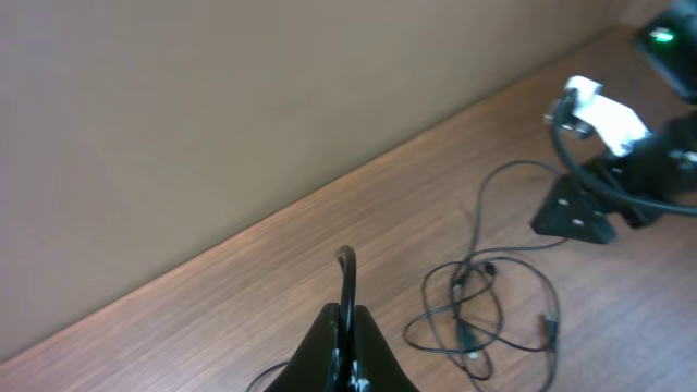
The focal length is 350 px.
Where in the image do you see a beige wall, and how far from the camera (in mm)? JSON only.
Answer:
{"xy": [218, 98], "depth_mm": 420}

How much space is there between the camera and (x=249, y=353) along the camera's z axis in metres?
0.472

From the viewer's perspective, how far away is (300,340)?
1.551 feet

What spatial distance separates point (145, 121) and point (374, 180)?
1.166ft

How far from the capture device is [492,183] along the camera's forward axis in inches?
22.73

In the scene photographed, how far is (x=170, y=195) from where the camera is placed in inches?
18.77

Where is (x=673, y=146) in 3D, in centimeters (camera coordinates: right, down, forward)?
(24.4, -3.8, 26.3)

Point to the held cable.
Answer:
(347, 281)

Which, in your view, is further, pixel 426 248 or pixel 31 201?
pixel 426 248

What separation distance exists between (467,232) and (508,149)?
0.613 ft

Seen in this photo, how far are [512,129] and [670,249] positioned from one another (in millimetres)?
292

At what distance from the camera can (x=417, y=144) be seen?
0.650m

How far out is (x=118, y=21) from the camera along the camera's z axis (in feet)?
1.048

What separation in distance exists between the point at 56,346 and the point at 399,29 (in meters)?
0.676

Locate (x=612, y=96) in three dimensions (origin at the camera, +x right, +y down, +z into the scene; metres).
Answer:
(0.494, -0.188, 0.655)

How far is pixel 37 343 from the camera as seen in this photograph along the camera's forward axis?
0.521 m

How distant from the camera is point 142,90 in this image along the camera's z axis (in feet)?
1.215

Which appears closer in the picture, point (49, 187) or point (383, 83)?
point (49, 187)

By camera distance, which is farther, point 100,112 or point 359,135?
point 359,135
